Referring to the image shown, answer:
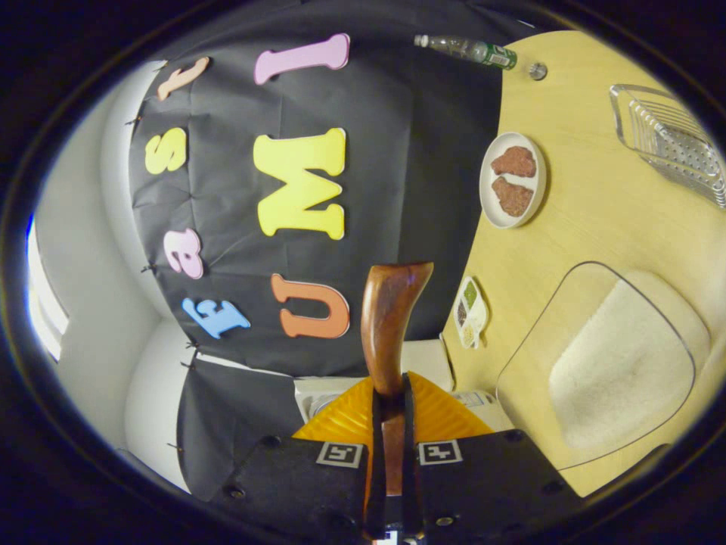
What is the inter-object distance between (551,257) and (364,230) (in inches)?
19.35

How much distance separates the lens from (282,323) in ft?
2.881

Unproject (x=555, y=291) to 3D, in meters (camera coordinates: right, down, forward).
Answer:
(0.298, 0.032, 0.291)

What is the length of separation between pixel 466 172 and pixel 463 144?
0.086 meters

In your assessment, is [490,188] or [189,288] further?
[189,288]

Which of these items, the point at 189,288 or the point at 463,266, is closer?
the point at 463,266

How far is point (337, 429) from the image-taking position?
7.6 centimetres

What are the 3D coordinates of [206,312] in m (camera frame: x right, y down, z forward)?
(-0.679, 0.187, 0.876)

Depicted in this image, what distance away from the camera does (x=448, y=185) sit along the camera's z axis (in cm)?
57.1

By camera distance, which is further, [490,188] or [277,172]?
[277,172]

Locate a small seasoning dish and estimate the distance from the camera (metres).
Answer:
[472,309], 0.578 metres

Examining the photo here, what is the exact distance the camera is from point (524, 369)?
338 millimetres

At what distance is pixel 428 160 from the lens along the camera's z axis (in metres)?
0.538

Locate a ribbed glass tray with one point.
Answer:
(670, 144)

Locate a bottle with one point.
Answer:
(465, 50)

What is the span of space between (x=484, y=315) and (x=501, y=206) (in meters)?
0.286

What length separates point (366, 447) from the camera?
0.060m

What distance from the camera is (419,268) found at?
3.87 inches

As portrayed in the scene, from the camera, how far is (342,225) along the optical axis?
26.90 inches

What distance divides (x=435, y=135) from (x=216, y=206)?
2.276ft
